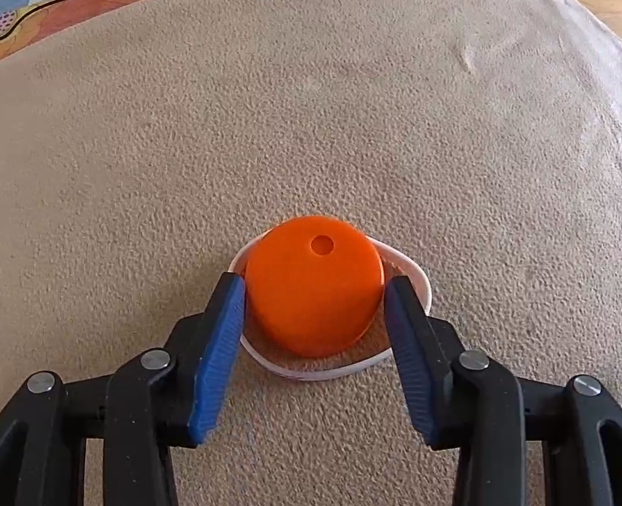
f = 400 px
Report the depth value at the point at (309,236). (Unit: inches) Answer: 5.1 inches
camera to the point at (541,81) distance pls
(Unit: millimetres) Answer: 204 millimetres
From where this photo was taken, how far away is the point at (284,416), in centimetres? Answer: 12.7 centimetres
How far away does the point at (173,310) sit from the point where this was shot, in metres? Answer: 0.141 metres
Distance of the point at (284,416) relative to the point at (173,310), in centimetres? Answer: 5.5 centimetres
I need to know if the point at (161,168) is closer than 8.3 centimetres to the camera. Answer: No
